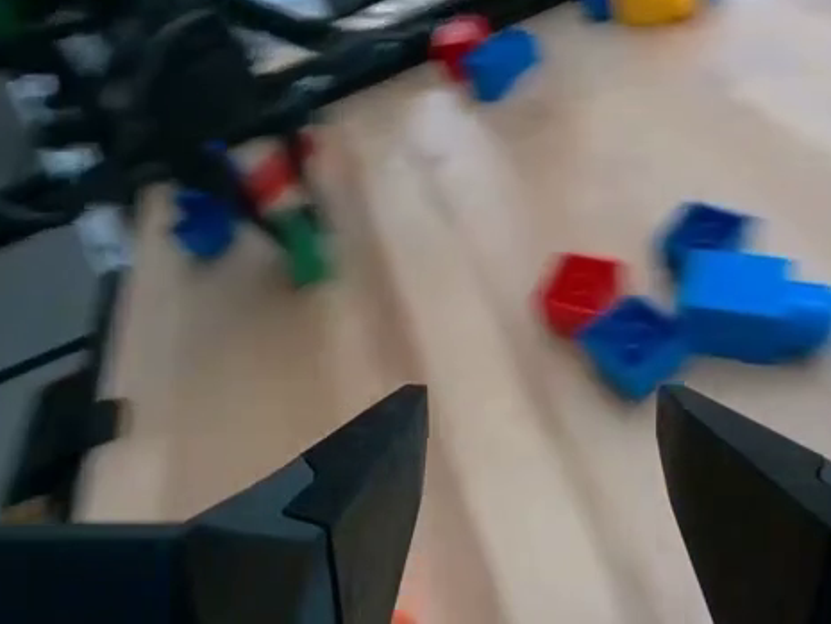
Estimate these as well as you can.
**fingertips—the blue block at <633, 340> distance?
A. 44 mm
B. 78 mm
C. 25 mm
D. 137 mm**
D. 137 mm

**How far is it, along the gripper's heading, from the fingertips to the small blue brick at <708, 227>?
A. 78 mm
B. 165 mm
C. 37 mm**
B. 165 mm

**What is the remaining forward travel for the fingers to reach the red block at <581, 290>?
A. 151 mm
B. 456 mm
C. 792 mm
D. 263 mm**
A. 151 mm

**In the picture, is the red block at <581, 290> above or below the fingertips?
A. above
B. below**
A. above

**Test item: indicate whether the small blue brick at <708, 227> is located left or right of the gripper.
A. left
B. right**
B. right

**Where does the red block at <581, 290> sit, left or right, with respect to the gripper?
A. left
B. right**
B. right

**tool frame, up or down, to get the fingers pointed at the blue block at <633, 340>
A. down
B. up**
A. down

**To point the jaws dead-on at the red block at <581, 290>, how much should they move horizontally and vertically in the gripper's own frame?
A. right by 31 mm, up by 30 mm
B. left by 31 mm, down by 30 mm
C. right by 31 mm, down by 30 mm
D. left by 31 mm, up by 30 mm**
C. right by 31 mm, down by 30 mm

